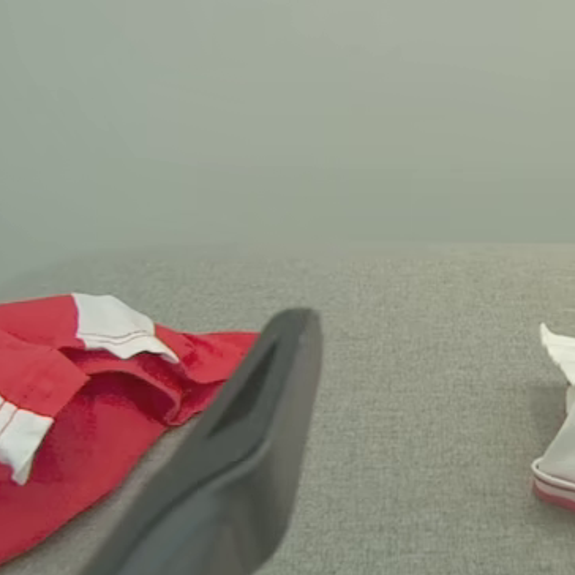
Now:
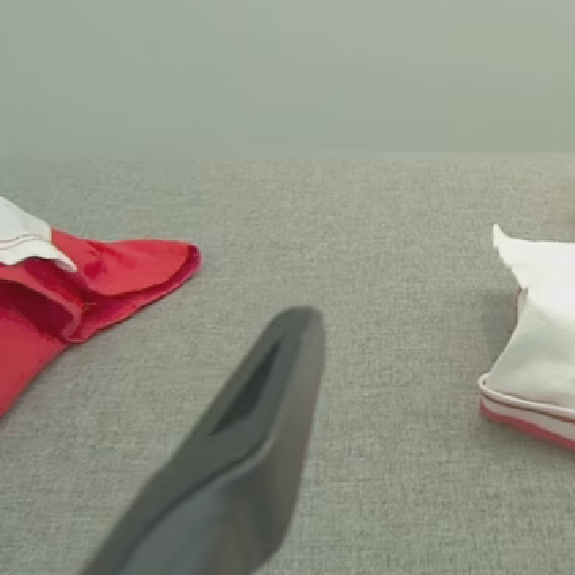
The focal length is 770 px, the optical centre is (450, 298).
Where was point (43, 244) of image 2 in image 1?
[150, 338]
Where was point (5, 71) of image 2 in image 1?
[88, 167]
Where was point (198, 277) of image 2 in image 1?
hidden
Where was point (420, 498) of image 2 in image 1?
[481, 569]
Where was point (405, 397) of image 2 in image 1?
[465, 477]
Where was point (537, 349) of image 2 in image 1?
out of view
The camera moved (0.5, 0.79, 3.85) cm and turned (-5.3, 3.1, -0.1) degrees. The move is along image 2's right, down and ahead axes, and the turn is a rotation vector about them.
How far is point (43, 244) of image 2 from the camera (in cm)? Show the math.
Match in image 1: (150, 338)
Lens distortion: small
With the camera's turn undone = (150, 338) rotated by (5.3, -3.1, 0.1) degrees = (101, 266)
Parallax in x = 101 - 43 = 58 px
Pixels from centre = 101 - 450 = -349 px
Depth = (focal length * move right - pixels from centre * move ahead) / parallax = (770 * 0.5 - (-349) * 3.85) / 58 = (385 - (-1343.65)) / 58 = 1728.65 / 58 = 29.8 cm
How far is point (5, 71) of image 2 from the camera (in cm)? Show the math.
Match in image 1: (88, 167)
Lens distortion: too large to triangulate
Depth by eye ~ 79.0 cm
